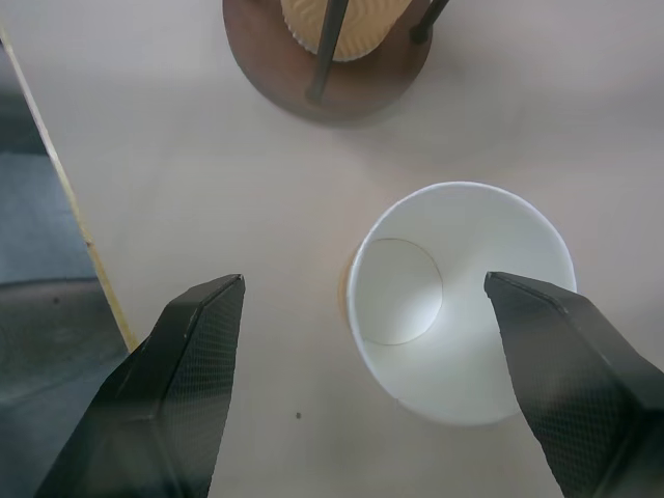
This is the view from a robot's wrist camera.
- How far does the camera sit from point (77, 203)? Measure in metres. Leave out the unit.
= 0.189
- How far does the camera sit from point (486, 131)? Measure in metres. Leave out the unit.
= 0.223
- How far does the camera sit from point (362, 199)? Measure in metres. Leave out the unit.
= 0.208
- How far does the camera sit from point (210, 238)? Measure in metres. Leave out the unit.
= 0.196
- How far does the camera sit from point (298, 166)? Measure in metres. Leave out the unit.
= 0.205
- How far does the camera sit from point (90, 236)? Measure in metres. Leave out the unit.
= 0.189
